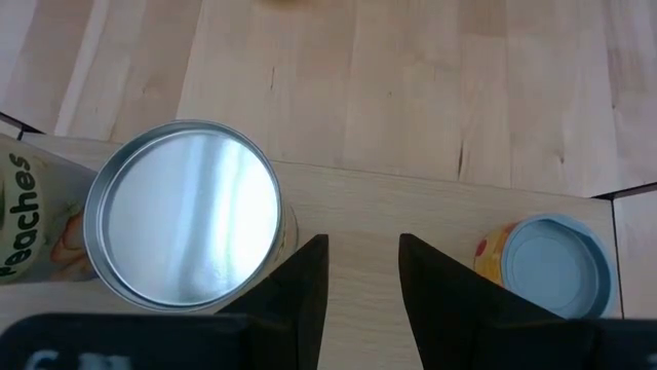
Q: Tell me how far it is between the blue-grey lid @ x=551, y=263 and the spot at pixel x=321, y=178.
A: About 14.6 cm
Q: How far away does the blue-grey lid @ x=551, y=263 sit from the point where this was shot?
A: About 19.0 cm
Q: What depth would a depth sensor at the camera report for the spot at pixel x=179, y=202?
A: About 12.0 cm
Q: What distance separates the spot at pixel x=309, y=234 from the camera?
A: About 21.3 cm
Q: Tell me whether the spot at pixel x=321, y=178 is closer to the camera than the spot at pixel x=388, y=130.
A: Yes
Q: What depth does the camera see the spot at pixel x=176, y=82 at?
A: About 28.1 cm
